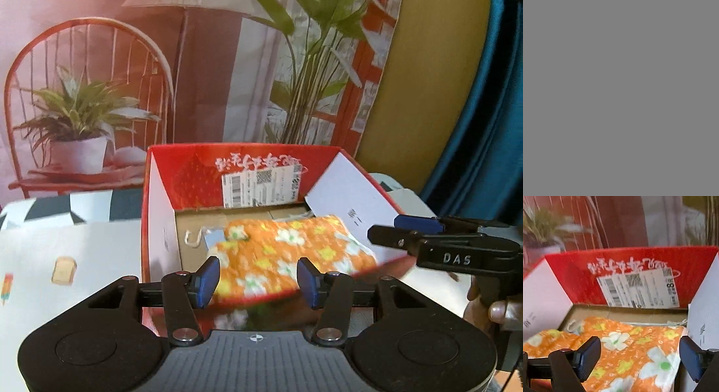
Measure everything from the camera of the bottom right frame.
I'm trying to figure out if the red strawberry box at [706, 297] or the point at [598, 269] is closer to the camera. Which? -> red strawberry box at [706, 297]
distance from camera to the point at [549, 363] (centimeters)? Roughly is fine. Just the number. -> 9
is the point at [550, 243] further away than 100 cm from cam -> No.
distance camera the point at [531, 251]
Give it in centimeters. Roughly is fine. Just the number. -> 66
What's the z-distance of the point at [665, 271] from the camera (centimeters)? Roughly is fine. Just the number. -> 32
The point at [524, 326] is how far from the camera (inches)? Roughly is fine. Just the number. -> 13
